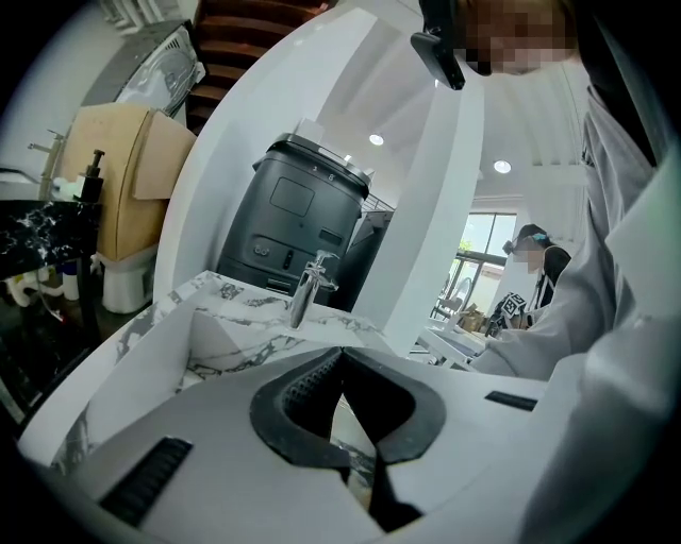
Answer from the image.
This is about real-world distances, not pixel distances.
The direct distance between the point at <277, 282> and the point at <345, 187> works out to 21 in.
The tap at <308, 289> appears at a camera distance of 13 in.
In camera coordinates, the point at <345, 187> has a depth of 28 in.
